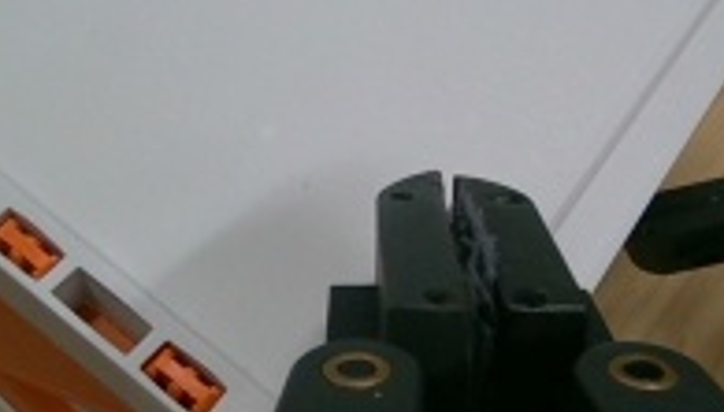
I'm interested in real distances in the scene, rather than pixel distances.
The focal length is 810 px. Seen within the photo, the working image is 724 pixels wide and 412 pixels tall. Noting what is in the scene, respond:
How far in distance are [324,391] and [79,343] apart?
45mm

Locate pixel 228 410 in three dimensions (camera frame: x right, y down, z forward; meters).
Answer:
(-0.016, 0.025, 0.096)

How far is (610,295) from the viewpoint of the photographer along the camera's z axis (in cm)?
31.8

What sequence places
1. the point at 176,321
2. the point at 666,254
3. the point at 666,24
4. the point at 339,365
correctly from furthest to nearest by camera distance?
the point at 666,254 → the point at 666,24 → the point at 176,321 → the point at 339,365

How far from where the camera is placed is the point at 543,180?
12.5 centimetres

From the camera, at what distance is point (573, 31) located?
0.464ft

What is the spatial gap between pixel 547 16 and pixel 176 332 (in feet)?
0.279

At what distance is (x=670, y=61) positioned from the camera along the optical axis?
0.467ft

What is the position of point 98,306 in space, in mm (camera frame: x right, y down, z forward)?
(-34, 13, 103)

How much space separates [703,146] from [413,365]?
13.15 inches

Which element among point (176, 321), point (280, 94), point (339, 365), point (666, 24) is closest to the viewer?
point (339, 365)

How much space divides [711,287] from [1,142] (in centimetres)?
29.6

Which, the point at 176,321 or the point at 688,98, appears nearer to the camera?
the point at 176,321

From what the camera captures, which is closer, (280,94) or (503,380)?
(503,380)

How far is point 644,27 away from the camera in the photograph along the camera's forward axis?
0.145 meters

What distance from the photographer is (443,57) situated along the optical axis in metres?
0.133

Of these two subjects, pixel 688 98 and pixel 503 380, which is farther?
pixel 688 98

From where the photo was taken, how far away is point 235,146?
0.383 feet

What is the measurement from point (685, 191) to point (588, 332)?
0.205 m

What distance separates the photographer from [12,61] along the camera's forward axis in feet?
0.377

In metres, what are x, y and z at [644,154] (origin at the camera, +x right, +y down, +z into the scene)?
(0.046, -0.008, 0.130)

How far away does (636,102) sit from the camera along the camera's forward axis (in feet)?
0.448
